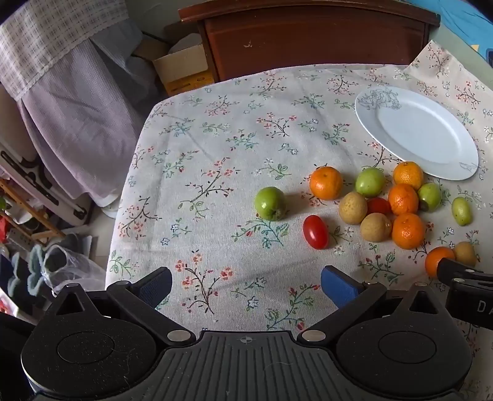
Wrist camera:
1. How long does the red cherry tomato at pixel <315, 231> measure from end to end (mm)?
30 millimetres
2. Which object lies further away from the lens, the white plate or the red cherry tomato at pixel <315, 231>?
The white plate
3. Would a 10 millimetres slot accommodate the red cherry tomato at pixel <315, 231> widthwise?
No
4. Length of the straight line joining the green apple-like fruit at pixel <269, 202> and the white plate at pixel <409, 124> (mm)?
249 millimetres
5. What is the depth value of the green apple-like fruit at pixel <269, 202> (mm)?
193 millimetres
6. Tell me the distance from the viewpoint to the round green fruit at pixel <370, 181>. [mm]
192 millimetres
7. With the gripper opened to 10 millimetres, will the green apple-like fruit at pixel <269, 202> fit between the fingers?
No
